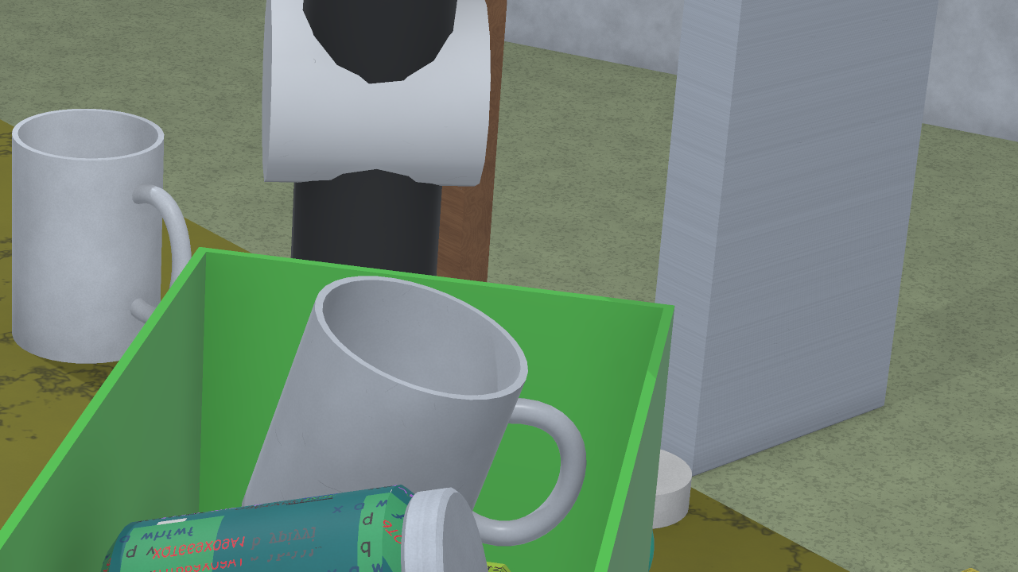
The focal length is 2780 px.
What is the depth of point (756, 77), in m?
3.224
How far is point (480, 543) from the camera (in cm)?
101.1
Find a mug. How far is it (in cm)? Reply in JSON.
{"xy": [88, 232], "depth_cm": 141.8}
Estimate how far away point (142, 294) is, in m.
1.449
